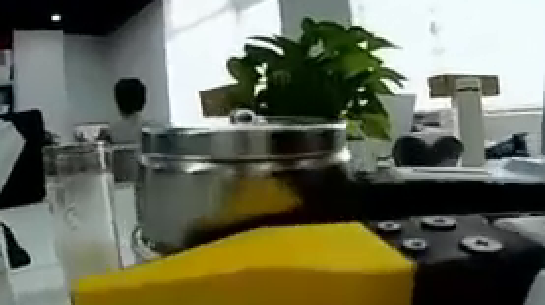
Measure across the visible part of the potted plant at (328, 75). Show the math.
Real size ≈ 34.4 cm
Edge pixels: (242, 55), (391, 90)
Size in the image = √((391 - 242)² + (90 - 55)²) = 153 px
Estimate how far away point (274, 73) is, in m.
0.871
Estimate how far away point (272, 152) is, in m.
0.069
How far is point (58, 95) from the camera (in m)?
4.721
